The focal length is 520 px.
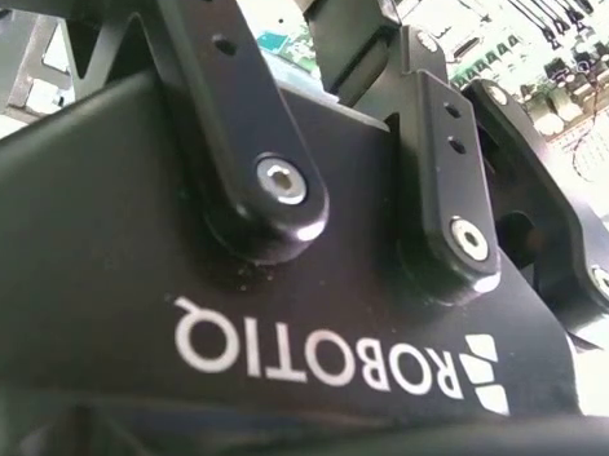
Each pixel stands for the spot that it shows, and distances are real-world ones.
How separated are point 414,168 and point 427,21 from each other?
0.334m

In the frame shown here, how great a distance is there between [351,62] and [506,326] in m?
0.092

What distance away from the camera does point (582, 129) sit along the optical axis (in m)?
0.462

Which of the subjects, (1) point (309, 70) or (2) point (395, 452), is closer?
(2) point (395, 452)

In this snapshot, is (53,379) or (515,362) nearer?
(53,379)

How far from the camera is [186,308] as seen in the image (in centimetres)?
6.6

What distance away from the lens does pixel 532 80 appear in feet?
1.508

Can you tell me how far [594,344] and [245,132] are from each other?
0.094 m

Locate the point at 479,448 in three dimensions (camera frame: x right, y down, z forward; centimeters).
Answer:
(2.1, 2.7, 6.3)

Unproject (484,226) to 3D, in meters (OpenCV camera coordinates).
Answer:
(0.033, 0.000, 0.095)

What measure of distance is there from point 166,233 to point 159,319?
0.013 metres

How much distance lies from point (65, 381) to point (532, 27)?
0.447 metres

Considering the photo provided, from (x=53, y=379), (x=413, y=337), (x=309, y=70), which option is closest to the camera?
(x=53, y=379)

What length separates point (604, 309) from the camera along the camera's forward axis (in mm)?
110

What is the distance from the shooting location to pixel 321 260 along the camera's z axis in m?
0.081

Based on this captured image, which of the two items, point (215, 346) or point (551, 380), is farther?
point (551, 380)

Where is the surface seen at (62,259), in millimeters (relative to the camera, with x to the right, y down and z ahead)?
(-30, 4, 62)

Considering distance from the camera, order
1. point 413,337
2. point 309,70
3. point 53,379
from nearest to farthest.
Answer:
point 53,379 → point 413,337 → point 309,70

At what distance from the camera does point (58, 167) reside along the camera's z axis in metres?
0.068

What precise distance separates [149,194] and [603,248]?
0.104 m

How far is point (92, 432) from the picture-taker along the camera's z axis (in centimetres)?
5.3

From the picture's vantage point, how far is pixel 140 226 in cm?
6.9

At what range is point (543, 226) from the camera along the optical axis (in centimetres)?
12.8
